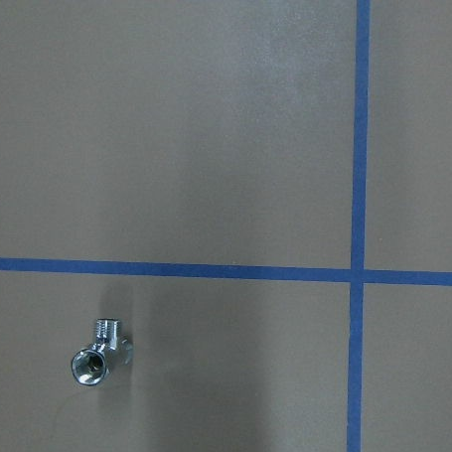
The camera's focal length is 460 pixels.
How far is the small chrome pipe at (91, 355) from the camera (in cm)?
32.0
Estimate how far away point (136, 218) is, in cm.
36.2
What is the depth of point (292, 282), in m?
0.353
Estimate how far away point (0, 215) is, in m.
0.368
